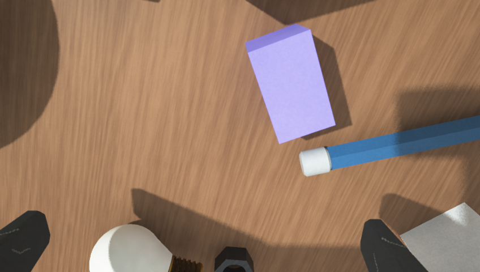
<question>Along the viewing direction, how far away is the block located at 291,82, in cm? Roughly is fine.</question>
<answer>10 cm</answer>
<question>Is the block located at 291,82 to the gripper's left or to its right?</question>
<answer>right</answer>
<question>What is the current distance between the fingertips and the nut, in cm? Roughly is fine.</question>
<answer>5 cm</answer>
